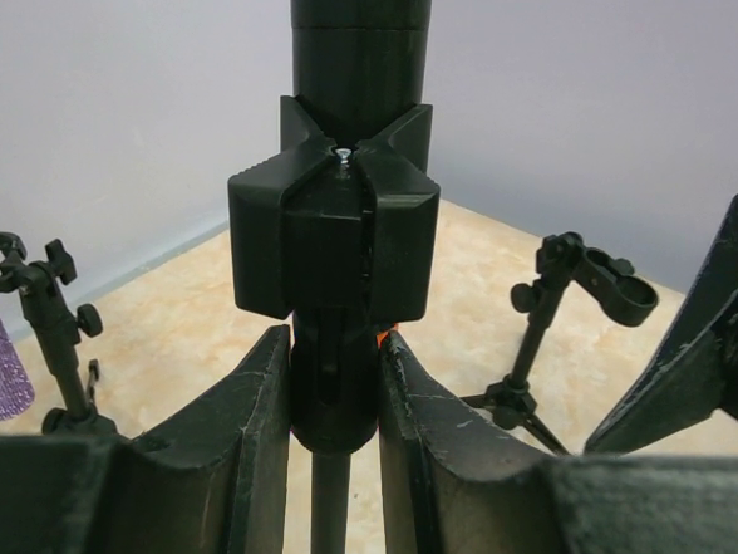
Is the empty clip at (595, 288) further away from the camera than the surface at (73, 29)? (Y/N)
N
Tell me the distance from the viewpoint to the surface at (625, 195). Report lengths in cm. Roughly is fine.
Approx. 73 cm
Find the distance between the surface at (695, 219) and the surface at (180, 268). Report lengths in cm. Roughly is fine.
Approx. 63 cm
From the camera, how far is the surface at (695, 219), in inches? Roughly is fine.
Approx. 27 in
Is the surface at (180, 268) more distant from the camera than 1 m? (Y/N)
N
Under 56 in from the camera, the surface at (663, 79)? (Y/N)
Y
